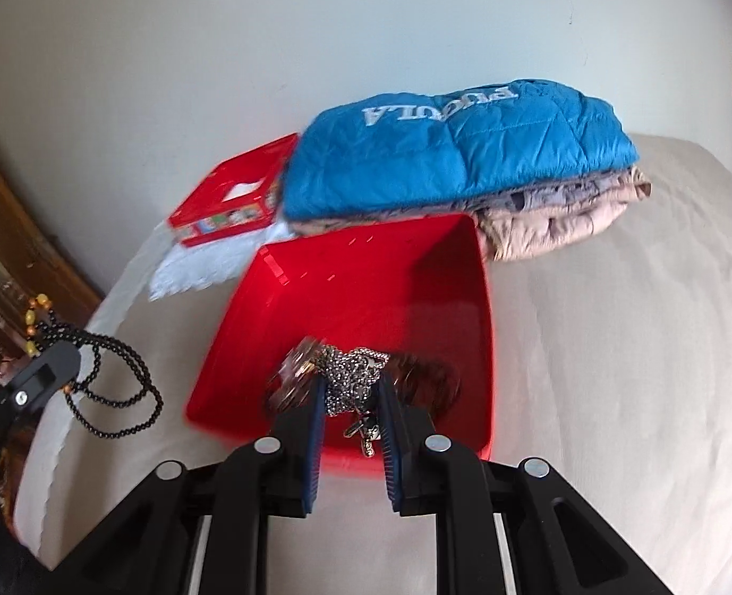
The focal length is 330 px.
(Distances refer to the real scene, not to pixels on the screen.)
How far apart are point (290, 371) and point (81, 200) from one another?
1175 mm

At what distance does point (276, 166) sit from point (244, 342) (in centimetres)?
33.2

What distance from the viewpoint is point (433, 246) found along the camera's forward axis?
0.343 meters

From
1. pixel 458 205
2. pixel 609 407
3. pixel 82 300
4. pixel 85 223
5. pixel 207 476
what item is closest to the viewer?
pixel 207 476

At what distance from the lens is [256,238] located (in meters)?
0.480

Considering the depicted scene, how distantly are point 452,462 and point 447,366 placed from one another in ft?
0.673

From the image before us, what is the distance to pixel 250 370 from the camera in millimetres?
335

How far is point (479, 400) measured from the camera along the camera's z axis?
9.67 inches

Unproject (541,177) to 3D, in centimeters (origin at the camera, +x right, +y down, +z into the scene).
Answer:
(19.7, -13.3, 31.1)

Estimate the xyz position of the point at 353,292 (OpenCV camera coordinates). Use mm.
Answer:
(-14, -5, 375)

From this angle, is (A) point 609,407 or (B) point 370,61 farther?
(B) point 370,61

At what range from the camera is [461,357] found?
0.913ft

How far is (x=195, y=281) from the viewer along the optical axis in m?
0.489

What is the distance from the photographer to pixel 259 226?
50.1cm

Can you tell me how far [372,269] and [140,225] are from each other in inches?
36.41

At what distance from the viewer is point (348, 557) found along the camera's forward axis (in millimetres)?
189

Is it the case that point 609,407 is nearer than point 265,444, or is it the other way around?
point 265,444
